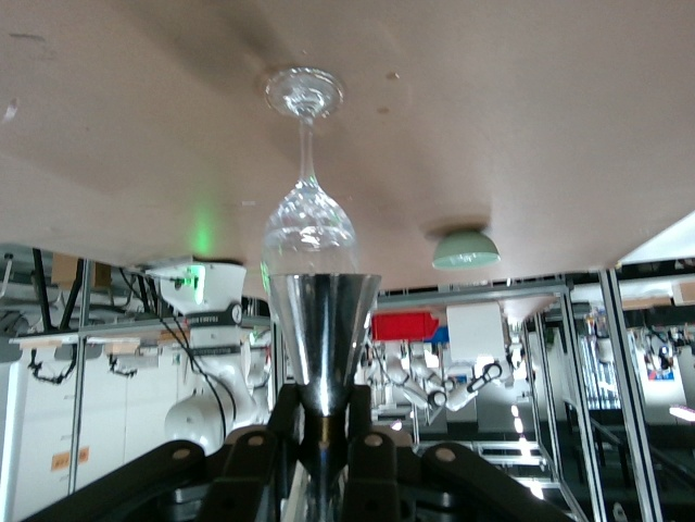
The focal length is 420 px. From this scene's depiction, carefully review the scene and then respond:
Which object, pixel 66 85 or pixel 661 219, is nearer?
pixel 66 85

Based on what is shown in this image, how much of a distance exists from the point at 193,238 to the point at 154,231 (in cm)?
7.5

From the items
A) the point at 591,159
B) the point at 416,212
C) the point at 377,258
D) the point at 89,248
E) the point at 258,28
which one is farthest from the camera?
the point at 377,258

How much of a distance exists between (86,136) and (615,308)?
1.413 m

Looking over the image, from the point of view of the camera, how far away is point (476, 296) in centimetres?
215.6

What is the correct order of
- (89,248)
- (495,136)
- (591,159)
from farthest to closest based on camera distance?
(89,248)
(591,159)
(495,136)

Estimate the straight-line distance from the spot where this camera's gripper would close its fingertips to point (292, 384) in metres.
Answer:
0.021

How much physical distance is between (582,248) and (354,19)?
0.991m

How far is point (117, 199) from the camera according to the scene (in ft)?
1.874

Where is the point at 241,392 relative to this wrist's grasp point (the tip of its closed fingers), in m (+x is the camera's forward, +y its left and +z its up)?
(0.780, 0.235, -0.222)

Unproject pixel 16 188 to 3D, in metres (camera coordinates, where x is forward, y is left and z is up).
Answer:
(0.514, 0.412, 0.095)

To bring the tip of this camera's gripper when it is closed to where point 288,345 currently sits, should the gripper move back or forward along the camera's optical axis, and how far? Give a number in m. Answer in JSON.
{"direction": "back", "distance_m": 0.021}

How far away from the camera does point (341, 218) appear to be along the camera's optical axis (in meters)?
0.336

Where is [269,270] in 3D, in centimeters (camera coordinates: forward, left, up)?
(34.0, 6.5, -0.4)

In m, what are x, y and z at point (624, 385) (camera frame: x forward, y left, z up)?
(1.245, -0.818, -0.357)

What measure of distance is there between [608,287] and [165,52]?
1396mm

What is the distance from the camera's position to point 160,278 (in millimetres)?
964

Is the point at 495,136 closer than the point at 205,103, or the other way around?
the point at 205,103

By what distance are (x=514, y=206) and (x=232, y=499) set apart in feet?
2.294

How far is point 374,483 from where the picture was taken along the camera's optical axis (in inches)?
3.66

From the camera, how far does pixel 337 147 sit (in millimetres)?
468

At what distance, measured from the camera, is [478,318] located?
2.181m

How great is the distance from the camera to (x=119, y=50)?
0.994ft

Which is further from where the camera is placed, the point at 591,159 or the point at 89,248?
the point at 89,248

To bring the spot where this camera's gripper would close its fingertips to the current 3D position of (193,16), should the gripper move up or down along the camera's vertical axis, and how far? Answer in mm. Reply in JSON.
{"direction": "up", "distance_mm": 228}

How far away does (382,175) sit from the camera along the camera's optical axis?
549mm

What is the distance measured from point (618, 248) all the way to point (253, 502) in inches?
49.26
